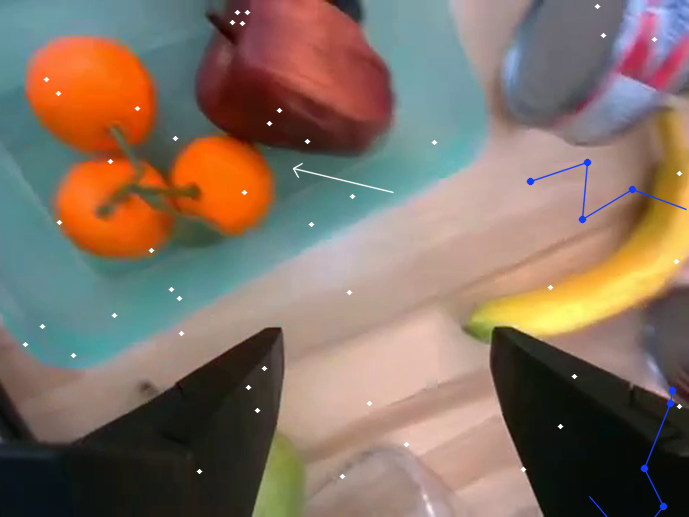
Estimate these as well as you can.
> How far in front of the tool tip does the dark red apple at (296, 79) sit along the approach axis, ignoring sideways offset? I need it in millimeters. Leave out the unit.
86
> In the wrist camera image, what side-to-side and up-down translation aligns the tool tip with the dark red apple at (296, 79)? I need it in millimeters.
30 left, 60 up
